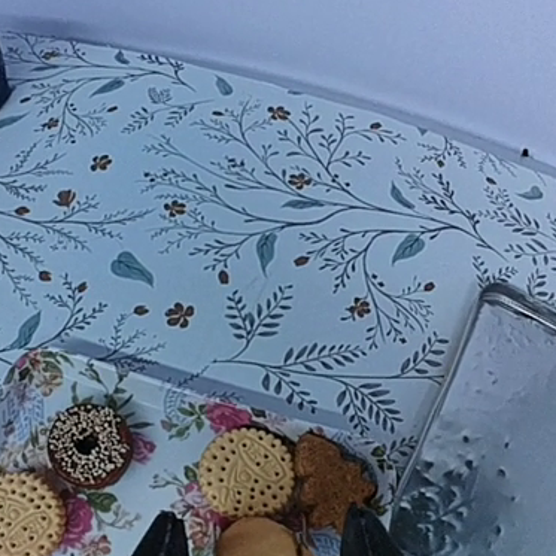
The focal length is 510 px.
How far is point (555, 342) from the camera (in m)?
0.292
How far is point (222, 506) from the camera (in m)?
0.224
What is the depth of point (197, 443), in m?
0.251
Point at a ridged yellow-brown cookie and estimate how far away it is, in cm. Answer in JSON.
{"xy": [21, 512], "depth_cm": 21.3}
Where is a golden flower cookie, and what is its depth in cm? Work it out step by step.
Position in the image: (246, 467)
Opposite edges: (198, 473), (292, 473)
Apparent span = 292 - 198 = 94 px
True span ~ 4.6 cm
Depth = focal length * true span / apparent span = 510 * 4.6 / 94 = 25.0 cm
